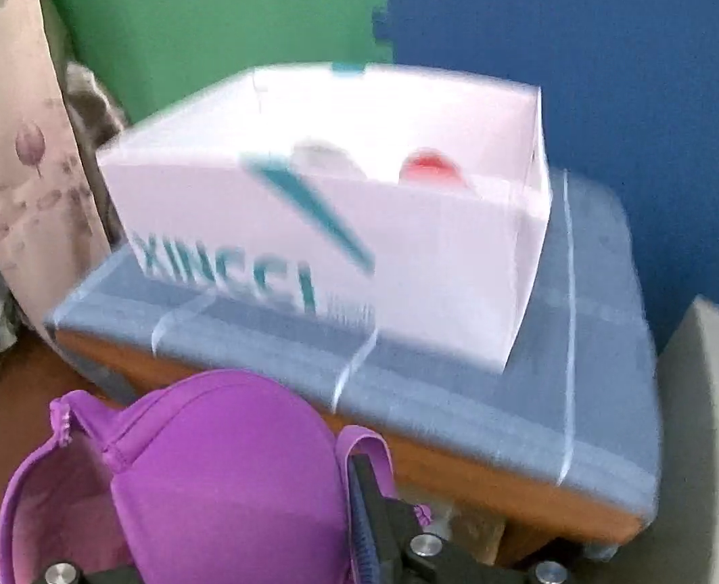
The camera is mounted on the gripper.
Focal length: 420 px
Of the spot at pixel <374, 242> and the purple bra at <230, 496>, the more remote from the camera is the spot at pixel <374, 242>.
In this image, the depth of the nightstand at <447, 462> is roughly 205 mm.
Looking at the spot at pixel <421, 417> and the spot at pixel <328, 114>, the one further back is the spot at pixel <328, 114>.
